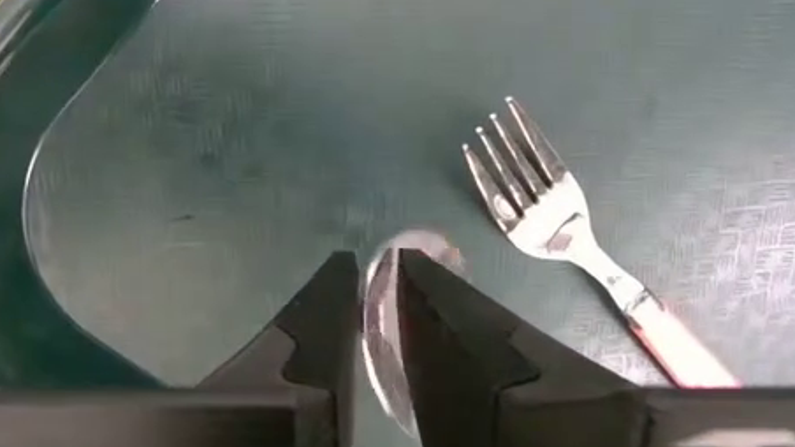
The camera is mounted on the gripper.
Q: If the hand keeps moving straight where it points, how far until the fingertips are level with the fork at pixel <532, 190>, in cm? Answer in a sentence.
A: The forward offset of the fork at pixel <532, 190> from the gripper's fingertips along the tool axis is 6.9 centimeters.
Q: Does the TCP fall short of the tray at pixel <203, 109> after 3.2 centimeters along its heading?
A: Yes.
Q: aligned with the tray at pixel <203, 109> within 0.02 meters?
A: No.
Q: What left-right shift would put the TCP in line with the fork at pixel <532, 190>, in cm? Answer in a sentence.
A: I need to move sideways to line up with the fork at pixel <532, 190>, and the move is 5.5 centimeters right.
